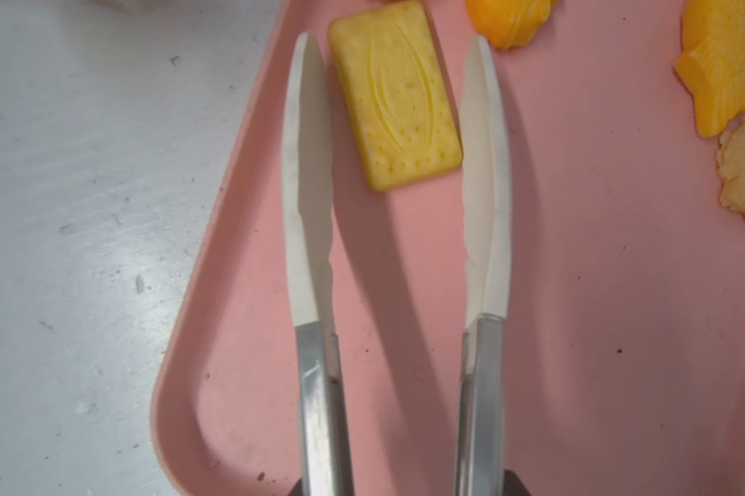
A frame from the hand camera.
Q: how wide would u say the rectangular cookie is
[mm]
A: 37 millimeters
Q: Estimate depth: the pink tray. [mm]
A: 145 millimeters
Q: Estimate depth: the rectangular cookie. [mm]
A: 129 millimeters
